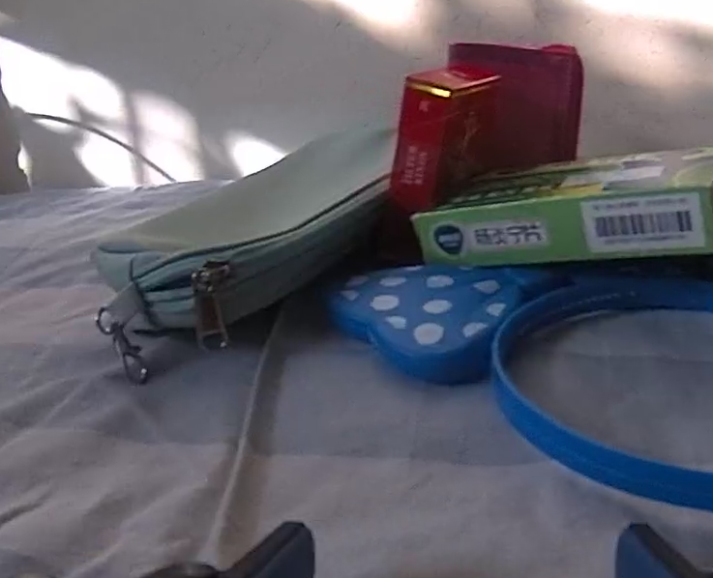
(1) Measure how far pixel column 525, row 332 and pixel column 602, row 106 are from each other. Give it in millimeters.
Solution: 225
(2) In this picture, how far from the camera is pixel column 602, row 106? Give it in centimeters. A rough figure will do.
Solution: 40
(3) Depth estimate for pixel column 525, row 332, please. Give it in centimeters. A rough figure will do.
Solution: 23
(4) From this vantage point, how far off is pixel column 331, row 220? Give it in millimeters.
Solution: 253
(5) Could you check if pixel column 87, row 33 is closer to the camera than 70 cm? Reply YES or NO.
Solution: YES
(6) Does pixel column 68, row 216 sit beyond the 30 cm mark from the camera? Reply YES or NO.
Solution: YES
